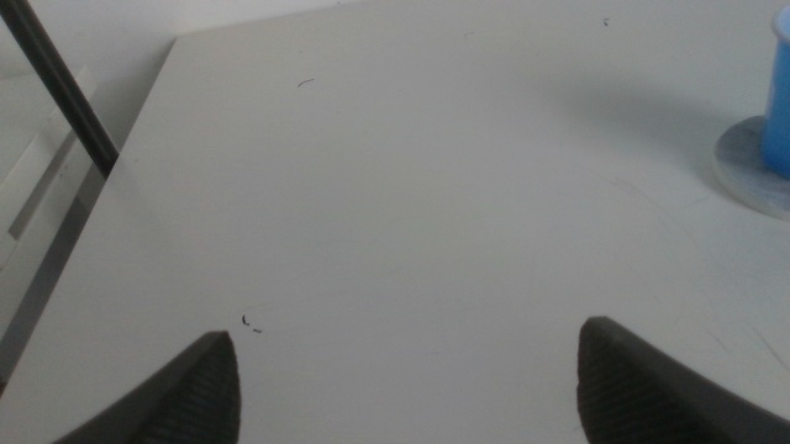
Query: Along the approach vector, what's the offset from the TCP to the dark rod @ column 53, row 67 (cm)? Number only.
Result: 31.8
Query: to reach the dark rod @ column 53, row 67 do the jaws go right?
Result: No
